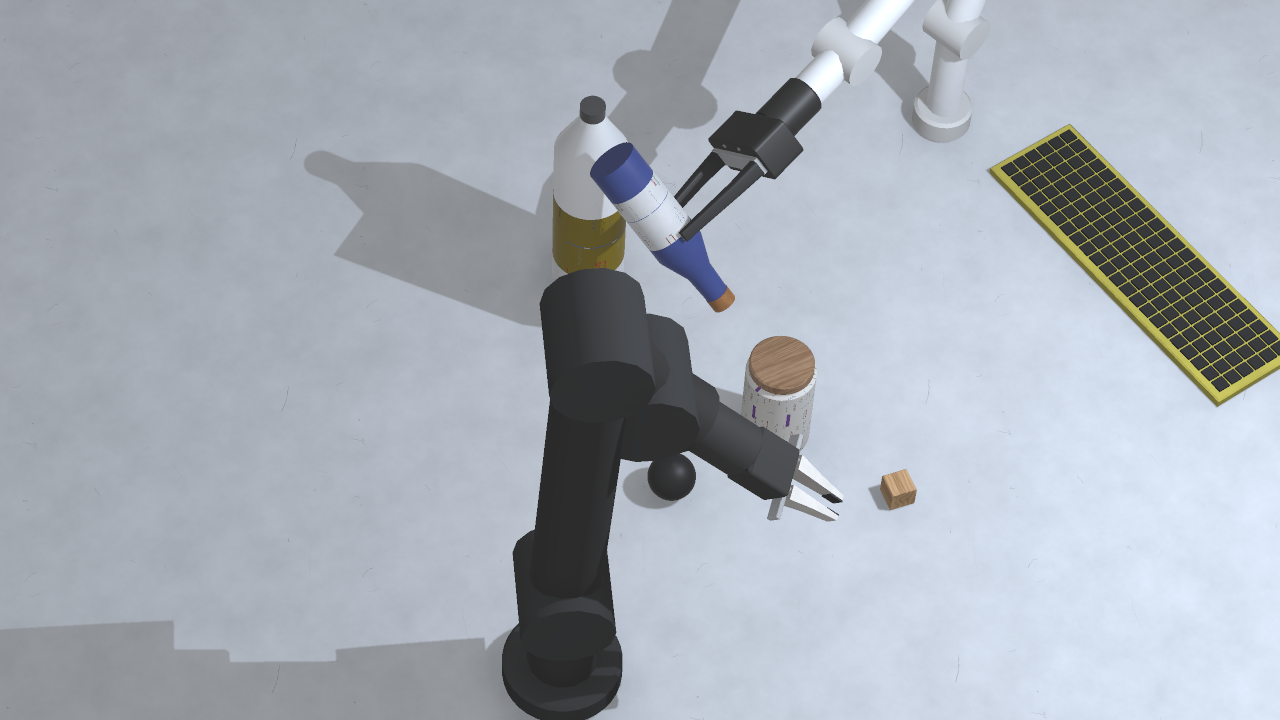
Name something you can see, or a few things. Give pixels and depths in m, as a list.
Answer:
- keyboard (1142, 263): 4.024 m
- bottle (581, 199): 3.832 m

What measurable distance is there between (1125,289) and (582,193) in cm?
69.2

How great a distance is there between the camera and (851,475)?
151.47 inches

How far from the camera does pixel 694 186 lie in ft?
12.54

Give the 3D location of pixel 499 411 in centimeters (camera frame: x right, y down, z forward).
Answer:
(-16.7, 6.1, 388.5)

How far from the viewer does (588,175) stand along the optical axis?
379.7 centimetres

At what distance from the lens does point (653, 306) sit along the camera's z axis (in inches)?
156.82

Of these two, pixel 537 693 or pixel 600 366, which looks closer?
pixel 600 366

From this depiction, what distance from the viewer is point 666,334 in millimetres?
3293

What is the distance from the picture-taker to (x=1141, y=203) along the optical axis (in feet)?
13.38

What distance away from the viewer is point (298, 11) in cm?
424.5

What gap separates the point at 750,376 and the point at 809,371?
6.9cm

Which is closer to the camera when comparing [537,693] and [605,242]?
[537,693]

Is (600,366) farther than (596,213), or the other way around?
(596,213)

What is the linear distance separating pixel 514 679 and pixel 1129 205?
3.377ft

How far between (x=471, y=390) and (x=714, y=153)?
406 millimetres

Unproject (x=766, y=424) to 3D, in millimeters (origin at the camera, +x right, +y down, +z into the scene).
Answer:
(147, 75, 3795)

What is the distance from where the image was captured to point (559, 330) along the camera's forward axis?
3145 millimetres
